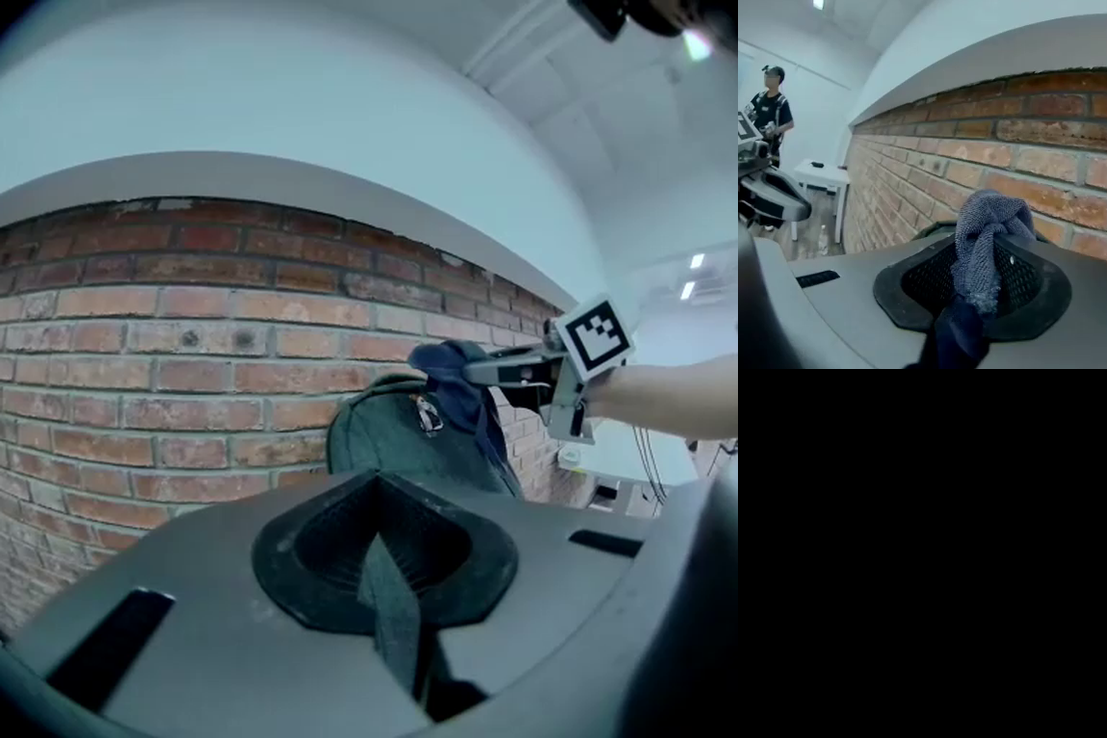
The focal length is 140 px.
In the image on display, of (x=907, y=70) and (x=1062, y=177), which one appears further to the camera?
(x=907, y=70)

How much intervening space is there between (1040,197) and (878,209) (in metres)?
0.707

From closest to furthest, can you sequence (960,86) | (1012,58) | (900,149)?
(1012,58), (960,86), (900,149)

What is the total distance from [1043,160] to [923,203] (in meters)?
0.339

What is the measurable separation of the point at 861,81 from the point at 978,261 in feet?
12.322

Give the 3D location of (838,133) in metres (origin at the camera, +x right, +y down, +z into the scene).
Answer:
(-1.764, -0.962, 2.904)

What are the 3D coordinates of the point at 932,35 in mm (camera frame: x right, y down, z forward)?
(-11, -452, 324)

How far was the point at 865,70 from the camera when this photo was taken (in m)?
2.712

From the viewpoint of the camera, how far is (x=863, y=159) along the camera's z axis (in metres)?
1.313

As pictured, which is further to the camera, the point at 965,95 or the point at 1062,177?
the point at 965,95

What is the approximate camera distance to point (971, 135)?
1.060 ft

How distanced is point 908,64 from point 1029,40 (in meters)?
0.400

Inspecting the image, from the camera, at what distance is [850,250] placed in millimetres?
1238

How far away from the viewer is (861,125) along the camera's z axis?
2.056m

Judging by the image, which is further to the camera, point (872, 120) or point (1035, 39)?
point (872, 120)

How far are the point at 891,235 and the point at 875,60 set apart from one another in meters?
3.691

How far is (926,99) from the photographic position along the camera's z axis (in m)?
0.556

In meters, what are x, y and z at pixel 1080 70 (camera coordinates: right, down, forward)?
(0.270, -0.207, 0.109)

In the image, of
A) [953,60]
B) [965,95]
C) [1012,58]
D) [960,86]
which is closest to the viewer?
[1012,58]

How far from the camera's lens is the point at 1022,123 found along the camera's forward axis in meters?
0.215

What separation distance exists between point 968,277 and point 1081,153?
23.1 centimetres

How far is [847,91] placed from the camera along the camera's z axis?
2.749 meters

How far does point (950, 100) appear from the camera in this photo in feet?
1.370
